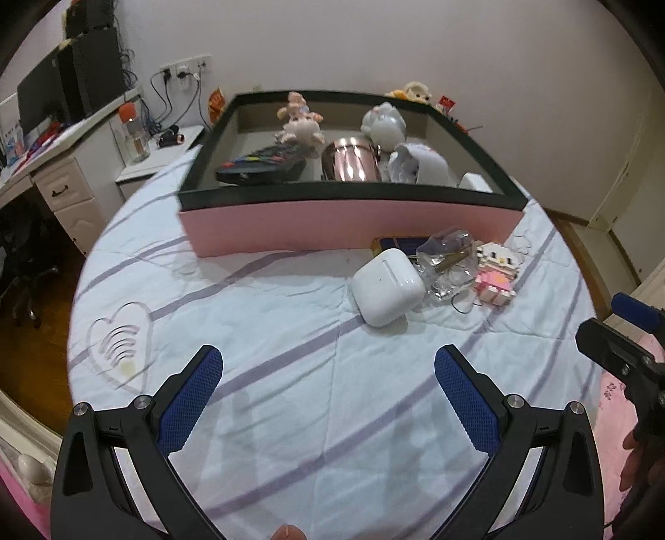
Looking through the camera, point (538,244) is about 22.1 centimetres away.
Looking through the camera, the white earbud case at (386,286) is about 14.5 centimetres away.
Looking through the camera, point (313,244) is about 18.4 centimetres away.
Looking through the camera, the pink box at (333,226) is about 17.2 centimetres away.
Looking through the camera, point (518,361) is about 14.1 centimetres away.
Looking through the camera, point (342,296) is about 16.8 centimetres away.
